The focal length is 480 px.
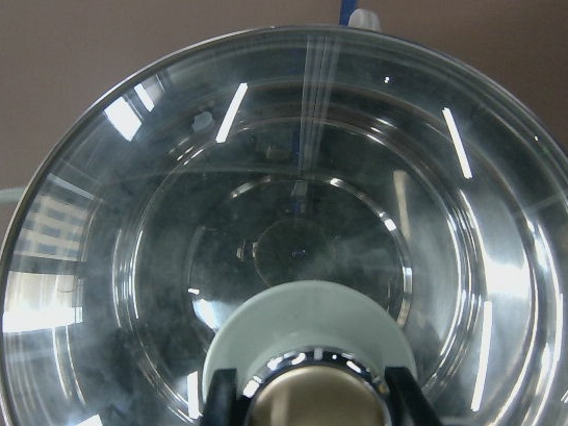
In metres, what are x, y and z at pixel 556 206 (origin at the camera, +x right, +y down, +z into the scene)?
(0.105, -0.002, 0.187)

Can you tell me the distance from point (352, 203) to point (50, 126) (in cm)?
20.4

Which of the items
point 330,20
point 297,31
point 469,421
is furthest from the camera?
point 330,20

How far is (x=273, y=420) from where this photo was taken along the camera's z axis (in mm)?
126

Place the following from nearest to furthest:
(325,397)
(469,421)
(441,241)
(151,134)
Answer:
(325,397) → (151,134) → (469,421) → (441,241)

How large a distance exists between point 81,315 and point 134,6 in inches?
7.95

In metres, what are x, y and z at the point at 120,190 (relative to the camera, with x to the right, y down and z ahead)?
(-0.073, -0.010, 0.212)

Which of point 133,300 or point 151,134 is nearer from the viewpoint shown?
point 151,134

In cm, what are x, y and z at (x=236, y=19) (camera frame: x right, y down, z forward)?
(-3.0, -12.4, 30.8)

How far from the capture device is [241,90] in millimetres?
202

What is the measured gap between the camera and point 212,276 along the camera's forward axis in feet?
0.916

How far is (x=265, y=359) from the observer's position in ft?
0.452

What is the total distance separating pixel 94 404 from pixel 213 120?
0.137 m

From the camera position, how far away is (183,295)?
270mm

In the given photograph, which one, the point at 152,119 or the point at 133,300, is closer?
the point at 152,119

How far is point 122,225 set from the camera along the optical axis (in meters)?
0.227

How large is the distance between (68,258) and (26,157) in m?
0.153

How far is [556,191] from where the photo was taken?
0.184 m

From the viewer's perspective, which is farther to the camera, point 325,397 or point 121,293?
point 121,293

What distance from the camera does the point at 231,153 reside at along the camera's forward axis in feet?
0.812

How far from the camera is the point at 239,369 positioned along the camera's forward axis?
0.473 feet

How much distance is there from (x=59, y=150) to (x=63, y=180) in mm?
14
